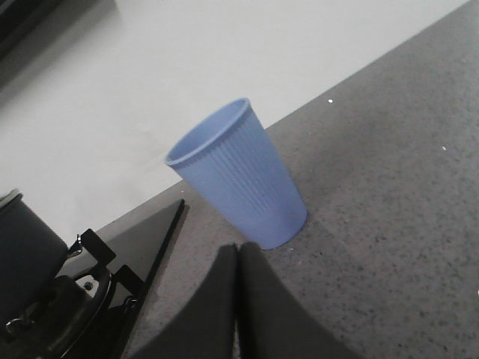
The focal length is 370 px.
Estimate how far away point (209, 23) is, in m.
0.524
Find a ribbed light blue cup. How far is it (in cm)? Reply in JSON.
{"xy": [227, 157], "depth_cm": 25.6}
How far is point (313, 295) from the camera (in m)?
0.233
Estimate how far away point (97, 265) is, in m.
0.457
